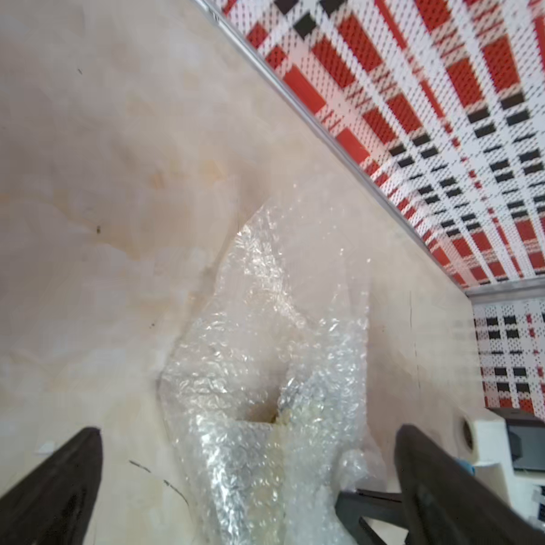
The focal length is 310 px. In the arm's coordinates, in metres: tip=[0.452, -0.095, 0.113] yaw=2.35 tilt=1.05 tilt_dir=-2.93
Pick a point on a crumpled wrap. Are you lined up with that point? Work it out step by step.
Crumpled wrap: pixel (259, 329)
Going straight down, the gripper lands at: (119, 420)
Gap right in the picture: about 0.104 m
Gap up in the picture: about 0.055 m
Picture right, in the arm's axes = (cos(yaw), sin(yaw)) = (cos(2.35), sin(2.35)) = (-0.703, 0.711)
Picture up, in the arm's axes = (-sin(yaw), cos(yaw)) = (-0.711, -0.703)
Move = gap right * picture right + gap up * picture up = 0.104 * (-0.703, 0.711) + 0.055 * (-0.711, -0.703) = (-0.112, 0.035) m
New position = tip + move = (0.452, -0.095) + (-0.112, 0.035) = (0.340, -0.060) m
Distance to move = sqrt((-0.112)^2 + 0.035^2) = 0.117 m
Lined up (within 0.02 m)? 0.117 >= 0.02, so no
